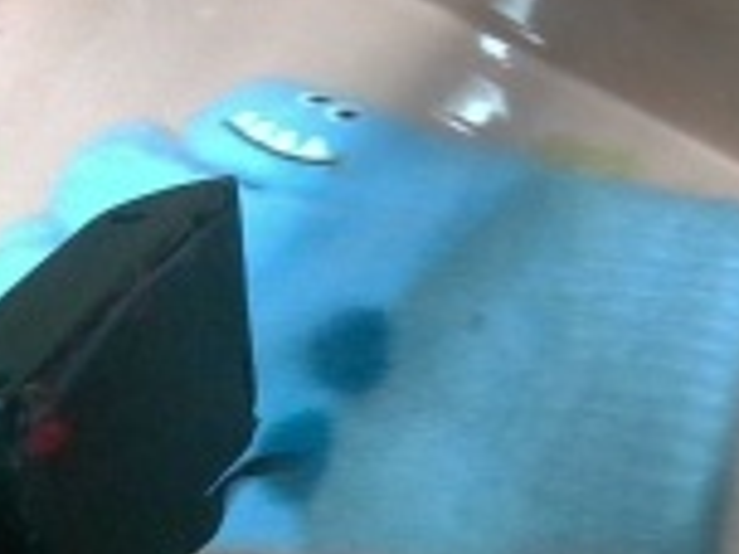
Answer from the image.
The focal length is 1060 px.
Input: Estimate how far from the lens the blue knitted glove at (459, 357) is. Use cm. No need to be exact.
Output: around 16 cm
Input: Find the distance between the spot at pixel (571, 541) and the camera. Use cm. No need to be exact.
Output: around 15 cm
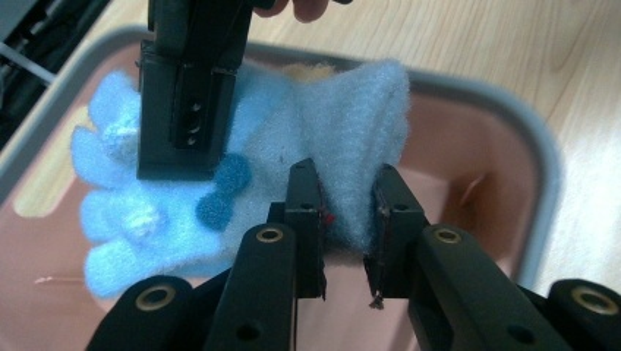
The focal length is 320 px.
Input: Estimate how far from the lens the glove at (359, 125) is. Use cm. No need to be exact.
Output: around 8 cm
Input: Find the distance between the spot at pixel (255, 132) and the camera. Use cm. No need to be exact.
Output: around 11 cm
